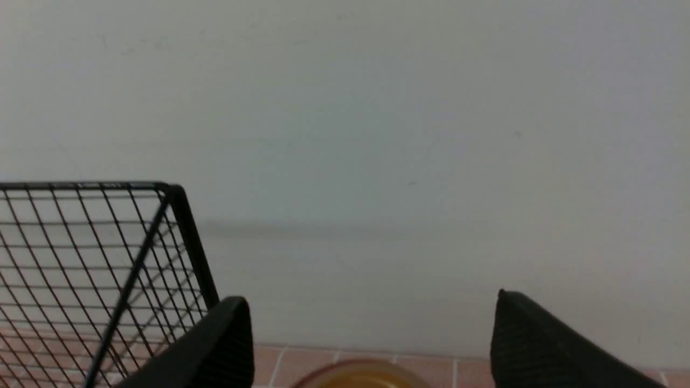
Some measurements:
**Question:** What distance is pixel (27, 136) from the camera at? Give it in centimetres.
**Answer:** 37.8

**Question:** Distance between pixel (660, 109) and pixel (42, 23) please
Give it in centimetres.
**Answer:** 37.7

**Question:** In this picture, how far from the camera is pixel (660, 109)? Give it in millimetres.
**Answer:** 268

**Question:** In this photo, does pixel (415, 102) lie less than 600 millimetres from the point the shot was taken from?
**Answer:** yes

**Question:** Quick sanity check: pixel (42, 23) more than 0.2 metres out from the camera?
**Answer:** yes

